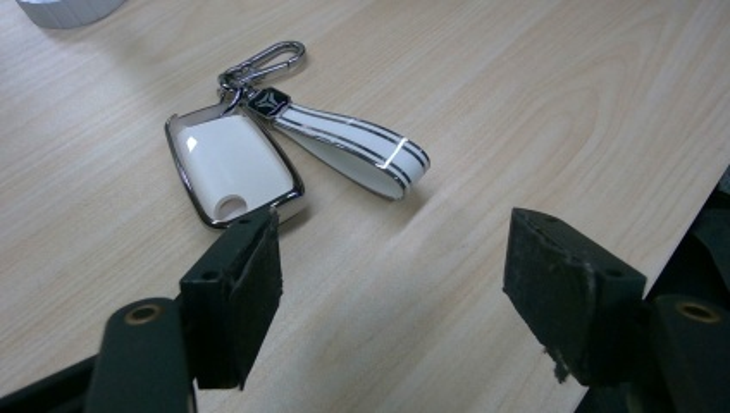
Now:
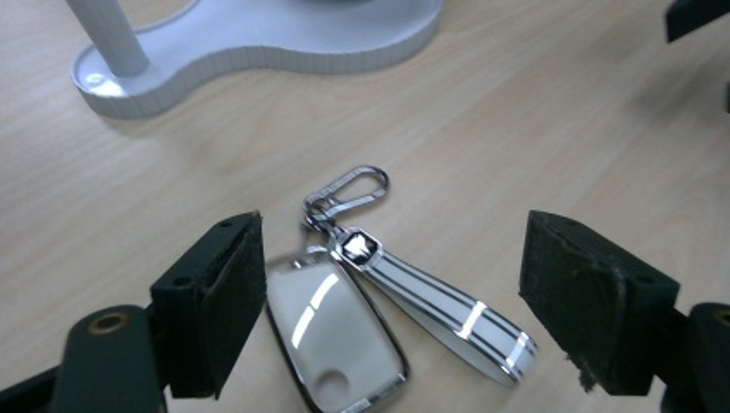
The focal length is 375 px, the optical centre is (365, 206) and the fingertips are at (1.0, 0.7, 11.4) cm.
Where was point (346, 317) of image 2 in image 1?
[248, 151]
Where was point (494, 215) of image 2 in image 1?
[412, 72]
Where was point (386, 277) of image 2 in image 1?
[291, 121]
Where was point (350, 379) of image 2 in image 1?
[247, 200]
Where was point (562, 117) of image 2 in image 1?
out of view
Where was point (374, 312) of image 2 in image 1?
[276, 148]
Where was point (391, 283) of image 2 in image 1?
[295, 124]
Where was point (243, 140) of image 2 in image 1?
[173, 35]
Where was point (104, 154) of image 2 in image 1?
[44, 57]
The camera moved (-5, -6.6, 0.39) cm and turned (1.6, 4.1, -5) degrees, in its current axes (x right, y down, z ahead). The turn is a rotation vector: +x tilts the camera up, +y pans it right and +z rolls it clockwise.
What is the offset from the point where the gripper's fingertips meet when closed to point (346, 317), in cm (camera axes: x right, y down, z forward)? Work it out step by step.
In image 1: (248, 151)
Lens distortion: small
Without the rotation = (248, 151) rotated by (-1.6, -4.1, 5) degrees = (223, 149)
Disparity in y = 149 − 317 = -168 px
Pixels from centre = 149 − 206 = -57 px
Depth = (focal length × move down − pixels from centre × move ahead) ÷ disparity = (375 × (-6.6) − (-57) × 0.39) ÷ (-168) = (-2475 − (-22.23)) ÷ (-168) = -2452.77 ÷ (-168) = 14.6 cm
Right of the camera = (x − centre x) × depth ÷ focal length = (346 − 365) × 14.6 ÷ 375 = -0.7 cm
Down from the camera = (y − centre y) × depth ÷ focal length = (317 − 206) × 14.6 ÷ 375 = 4.3 cm
From the fingertips = (right, down, depth) − fingertips = (-0.7, 4.3, 14.6) − (1.0, 0.7, 11.4) = (-1.7, 3.6, 3.2) cm
Would closing now pinch that exact spot? no
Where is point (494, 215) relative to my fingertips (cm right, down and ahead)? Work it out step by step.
In image 1: (412, 72)
Lens distortion: small
Without the rotation = (412, 72) rotated by (-1.6, -4.1, 5) degrees = (395, 88)
Disparity in y = 88 − 215 = -127 px
Pixels from centre = 88 − 206 = -118 px
Depth = (focal length × move down − pixels from centre × move ahead) ÷ disparity = (375 × (-6.6) − (-118) × 0.39) ÷ (-127) = (-2475 − (-46.02)) ÷ (-127) = -2428.98 ÷ (-127) = 19.1 cm
Right of the camera = (x − centre x) × depth ÷ focal length = (494 − 365) × 19.1 ÷ 375 = 6.6 cm
Down from the camera = (y − centre y) × depth ÷ focal length = (215 − 206) × 19.1 ÷ 375 = 0.5 cm
From the fingertips = (right, down, depth) − fingertips = (6.6, 0.5, 19.1) − (1.0, 0.7, 11.4) = (5.6, -0.2, 7.7) cm
Would closing now pinch that exact spot? no
